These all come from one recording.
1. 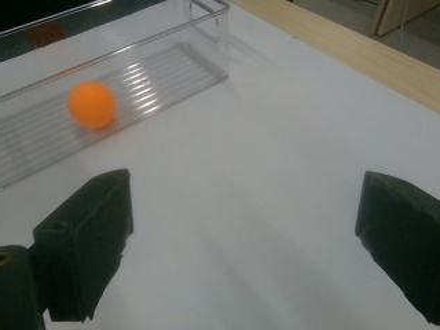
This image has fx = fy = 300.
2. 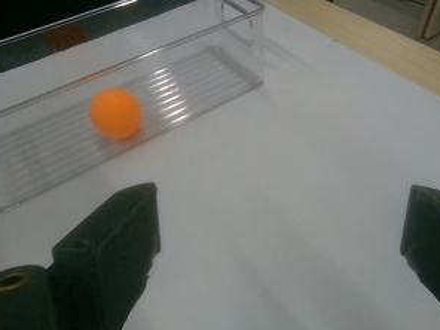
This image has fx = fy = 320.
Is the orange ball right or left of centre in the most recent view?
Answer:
Left
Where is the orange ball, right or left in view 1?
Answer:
Left
